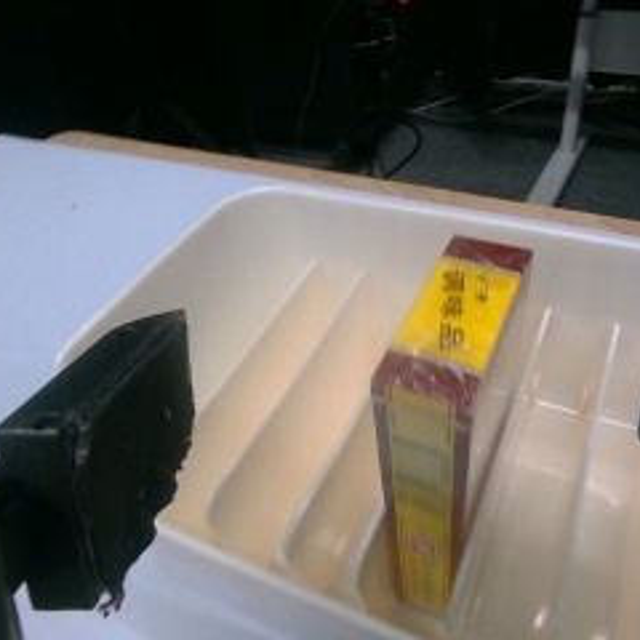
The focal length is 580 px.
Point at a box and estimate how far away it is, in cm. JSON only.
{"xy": [444, 380], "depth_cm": 12.5}
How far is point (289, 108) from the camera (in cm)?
158.2
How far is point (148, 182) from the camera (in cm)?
47.1
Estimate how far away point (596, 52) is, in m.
1.476
